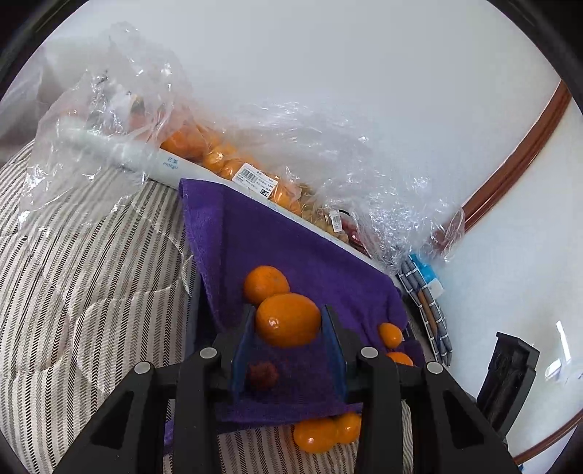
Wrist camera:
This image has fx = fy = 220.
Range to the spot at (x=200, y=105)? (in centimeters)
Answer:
27.3
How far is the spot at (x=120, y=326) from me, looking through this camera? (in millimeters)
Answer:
110
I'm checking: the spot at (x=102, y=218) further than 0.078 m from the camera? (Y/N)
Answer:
Y
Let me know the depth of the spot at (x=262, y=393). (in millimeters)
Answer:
140
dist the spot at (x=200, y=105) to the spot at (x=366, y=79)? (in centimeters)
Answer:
28.4
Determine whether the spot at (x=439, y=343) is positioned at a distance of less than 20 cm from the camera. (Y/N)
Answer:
N
